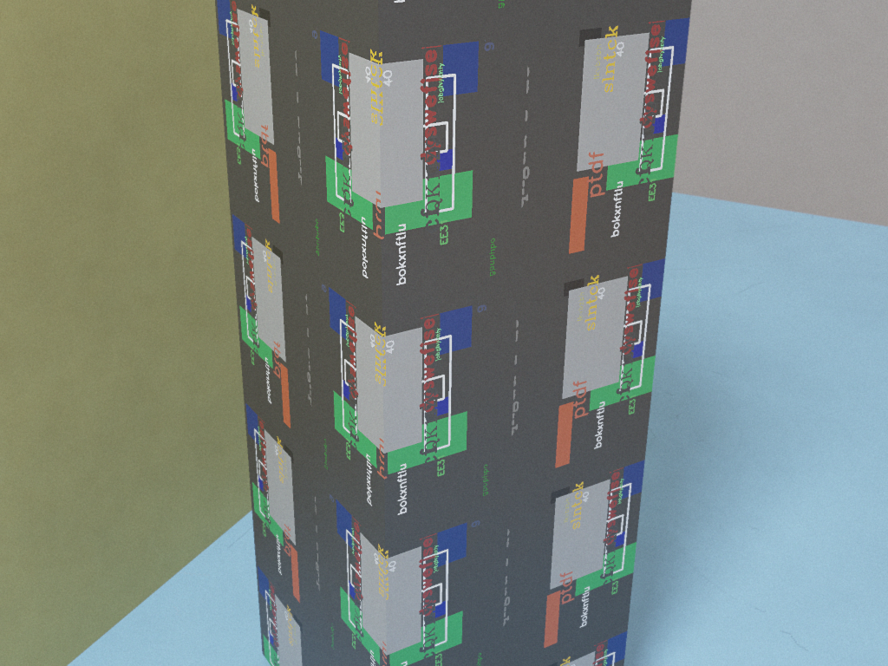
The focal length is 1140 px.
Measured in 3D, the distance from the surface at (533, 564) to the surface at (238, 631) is 11.5cm.
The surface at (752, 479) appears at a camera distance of 40.9cm.
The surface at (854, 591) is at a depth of 35.2cm.
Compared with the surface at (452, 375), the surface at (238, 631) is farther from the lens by 10.9cm.
